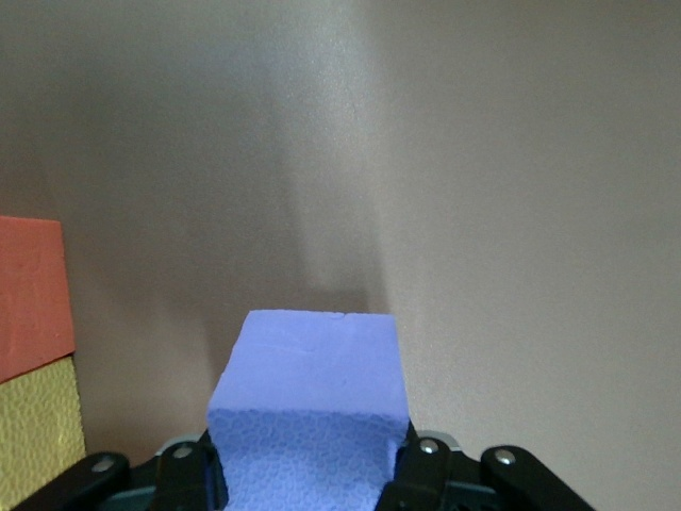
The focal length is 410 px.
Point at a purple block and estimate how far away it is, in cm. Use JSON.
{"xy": [309, 412], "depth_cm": 11.1}
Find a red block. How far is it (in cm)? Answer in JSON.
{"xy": [36, 327], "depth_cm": 16.4}
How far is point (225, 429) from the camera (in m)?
0.113
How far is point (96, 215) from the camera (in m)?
0.188
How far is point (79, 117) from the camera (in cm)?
18.8
